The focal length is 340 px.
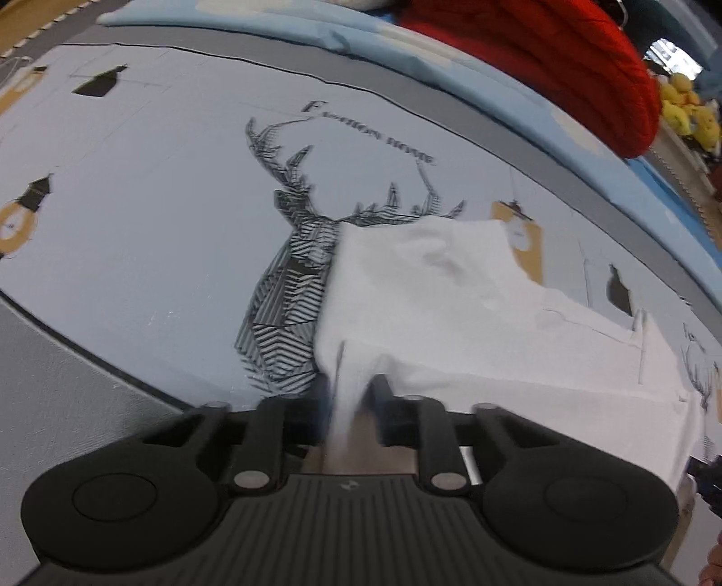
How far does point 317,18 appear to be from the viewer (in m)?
0.342

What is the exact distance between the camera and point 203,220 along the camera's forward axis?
0.195m

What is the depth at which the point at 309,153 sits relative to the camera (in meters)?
0.243

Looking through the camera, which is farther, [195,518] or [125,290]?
[125,290]

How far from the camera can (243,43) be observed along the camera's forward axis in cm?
30.4

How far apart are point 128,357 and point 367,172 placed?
21.1 centimetres

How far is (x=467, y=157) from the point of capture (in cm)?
30.2

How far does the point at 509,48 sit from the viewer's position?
41.0 centimetres

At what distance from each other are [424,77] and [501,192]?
19.5 centimetres

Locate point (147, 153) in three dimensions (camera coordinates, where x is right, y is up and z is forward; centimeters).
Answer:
(-15.8, 11.3, 20.3)

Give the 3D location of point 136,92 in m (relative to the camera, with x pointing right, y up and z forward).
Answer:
(-0.214, 0.205, 0.228)

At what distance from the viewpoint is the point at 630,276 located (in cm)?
32.3

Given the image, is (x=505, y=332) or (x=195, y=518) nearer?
(x=195, y=518)

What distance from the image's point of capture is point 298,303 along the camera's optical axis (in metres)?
0.190

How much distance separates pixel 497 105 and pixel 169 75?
397 mm

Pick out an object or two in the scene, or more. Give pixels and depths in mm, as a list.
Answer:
- light blue sheet (315, 32): 329 mm
- small white garment (451, 297): 201 mm
- deer (289, 288): 192 mm
- red folded blanket (563, 59): 376 mm

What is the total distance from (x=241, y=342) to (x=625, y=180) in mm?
649
